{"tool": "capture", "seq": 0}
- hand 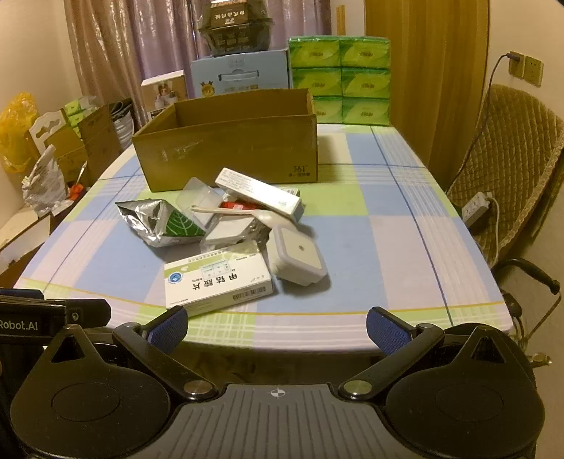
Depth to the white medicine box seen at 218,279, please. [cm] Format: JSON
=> {"value_cm": 30.4}
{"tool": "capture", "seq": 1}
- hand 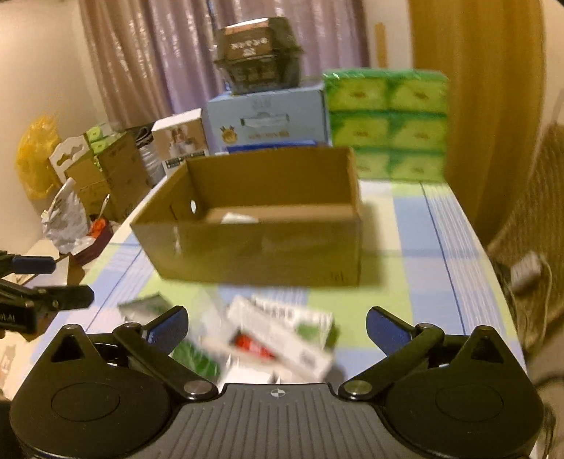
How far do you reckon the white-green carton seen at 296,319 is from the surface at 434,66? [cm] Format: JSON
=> {"value_cm": 73.4}
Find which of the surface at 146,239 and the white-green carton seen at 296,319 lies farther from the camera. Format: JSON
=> {"value": "surface at 146,239"}
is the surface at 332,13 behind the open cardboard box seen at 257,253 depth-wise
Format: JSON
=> {"value": true}
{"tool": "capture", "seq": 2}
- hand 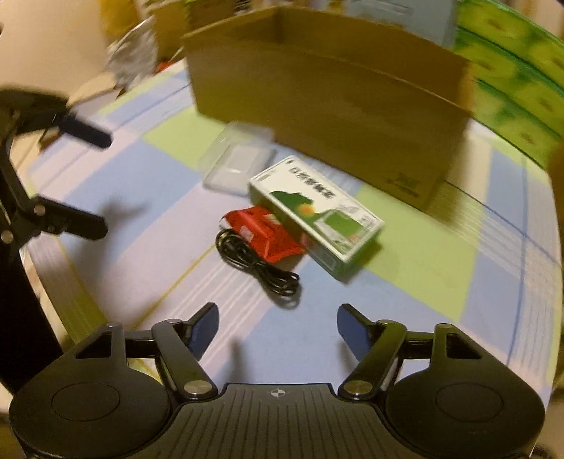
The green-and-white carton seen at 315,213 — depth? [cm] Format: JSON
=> {"value_cm": 22.1}
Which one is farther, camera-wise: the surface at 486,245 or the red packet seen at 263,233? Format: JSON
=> {"value": "surface at 486,245"}
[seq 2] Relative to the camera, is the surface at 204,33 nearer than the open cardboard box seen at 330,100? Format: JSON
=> {"value": false}
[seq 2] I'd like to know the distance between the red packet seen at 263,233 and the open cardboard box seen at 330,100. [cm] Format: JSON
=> {"value_cm": 14.0}
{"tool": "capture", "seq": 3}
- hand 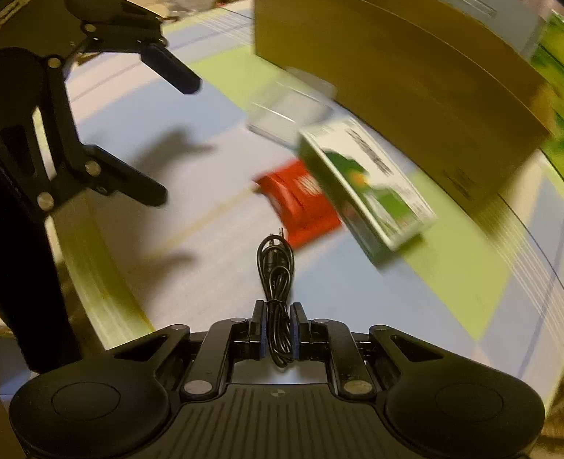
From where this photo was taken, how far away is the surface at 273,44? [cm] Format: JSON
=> {"value_cm": 27.5}
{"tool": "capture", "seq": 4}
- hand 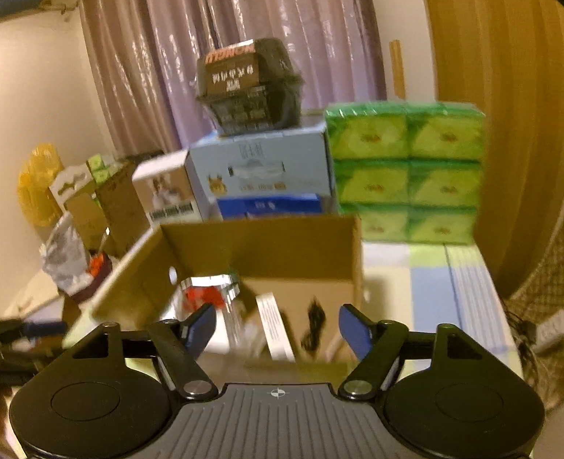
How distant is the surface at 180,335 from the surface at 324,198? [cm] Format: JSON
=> {"value_cm": 45.0}
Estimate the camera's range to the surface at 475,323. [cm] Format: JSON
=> {"value_cm": 30.8}
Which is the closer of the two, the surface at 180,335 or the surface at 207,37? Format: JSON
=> {"value": "surface at 180,335"}
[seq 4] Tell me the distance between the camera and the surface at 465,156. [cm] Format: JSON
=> {"value_cm": 35.4}
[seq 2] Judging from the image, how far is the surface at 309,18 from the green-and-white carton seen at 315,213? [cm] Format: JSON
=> {"value_cm": 35.7}
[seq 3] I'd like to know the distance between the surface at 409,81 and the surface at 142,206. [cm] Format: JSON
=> {"value_cm": 24.4}
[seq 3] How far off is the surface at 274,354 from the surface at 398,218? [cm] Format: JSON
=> {"value_cm": 12.1}
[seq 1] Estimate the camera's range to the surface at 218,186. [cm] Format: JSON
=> {"value_cm": 55.5}
